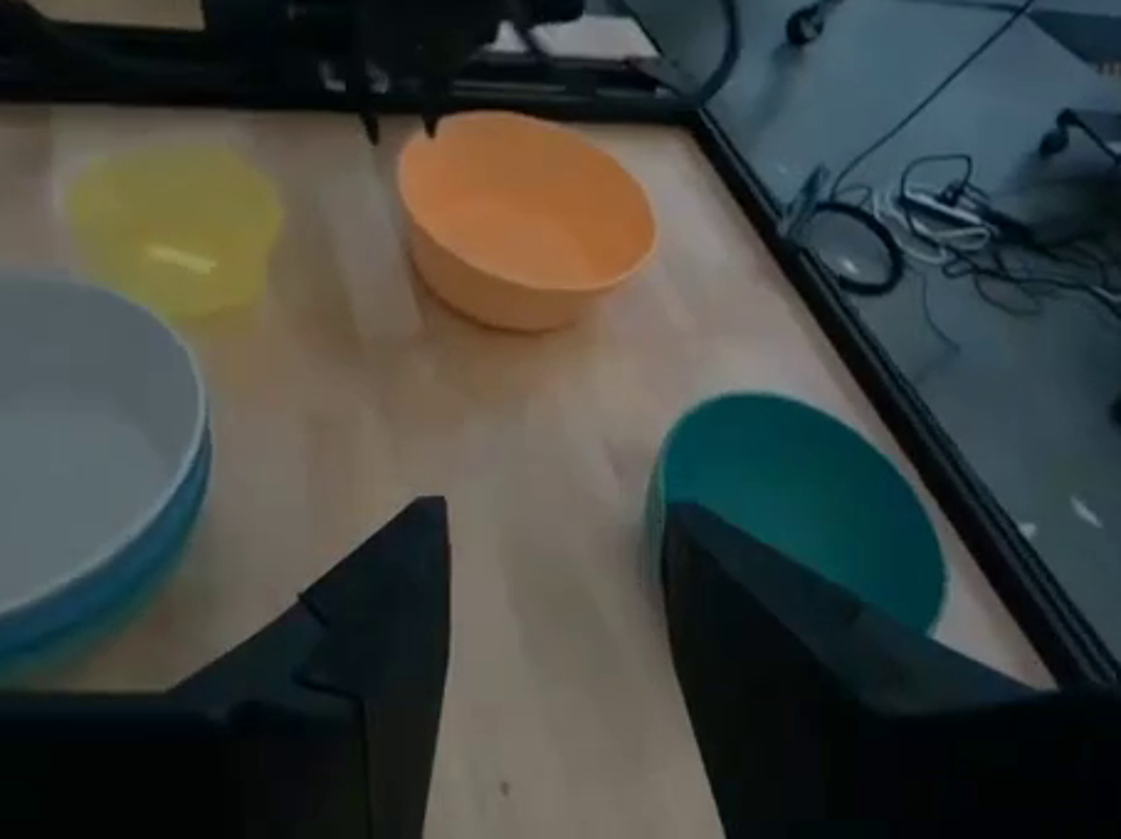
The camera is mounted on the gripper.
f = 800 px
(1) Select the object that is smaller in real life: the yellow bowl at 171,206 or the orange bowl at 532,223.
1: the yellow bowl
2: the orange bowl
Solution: 1
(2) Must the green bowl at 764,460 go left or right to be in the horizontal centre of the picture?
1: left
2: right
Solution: 1
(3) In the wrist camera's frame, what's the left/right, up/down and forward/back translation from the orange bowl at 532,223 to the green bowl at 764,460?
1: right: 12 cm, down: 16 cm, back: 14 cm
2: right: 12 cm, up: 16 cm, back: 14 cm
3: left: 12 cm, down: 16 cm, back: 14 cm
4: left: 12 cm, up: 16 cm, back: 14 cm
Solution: 1
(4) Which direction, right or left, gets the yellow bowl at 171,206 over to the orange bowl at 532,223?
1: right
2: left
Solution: 1
